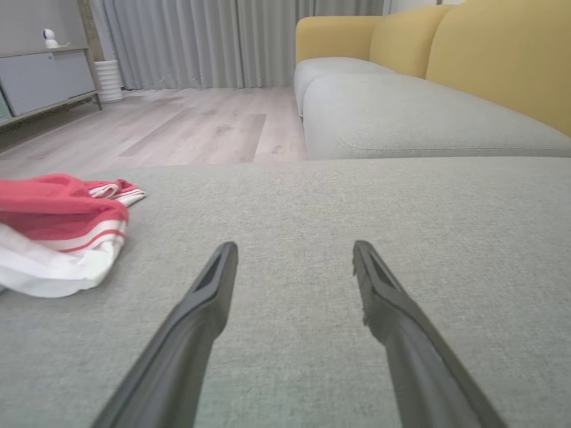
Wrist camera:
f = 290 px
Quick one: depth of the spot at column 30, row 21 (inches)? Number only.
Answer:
86.0
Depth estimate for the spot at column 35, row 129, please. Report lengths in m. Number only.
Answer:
2.081
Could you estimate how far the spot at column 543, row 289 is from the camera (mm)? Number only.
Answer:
183
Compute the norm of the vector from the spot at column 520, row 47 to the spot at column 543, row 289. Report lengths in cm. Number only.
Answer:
99.9
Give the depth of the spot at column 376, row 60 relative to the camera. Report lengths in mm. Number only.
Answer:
2244
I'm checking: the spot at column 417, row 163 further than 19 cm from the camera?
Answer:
yes
